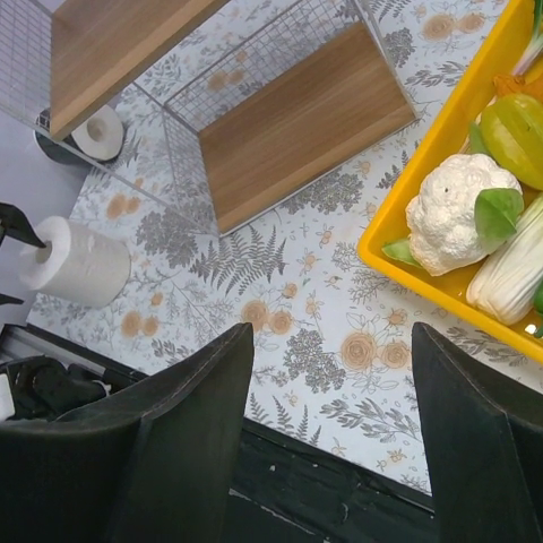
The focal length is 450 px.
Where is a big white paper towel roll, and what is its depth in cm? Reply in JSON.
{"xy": [82, 266], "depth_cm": 60.4}
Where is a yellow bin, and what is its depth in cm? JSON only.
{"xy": [501, 50], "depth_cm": 44.9}
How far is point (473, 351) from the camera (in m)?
0.422
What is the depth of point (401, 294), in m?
0.471
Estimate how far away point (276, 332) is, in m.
0.524
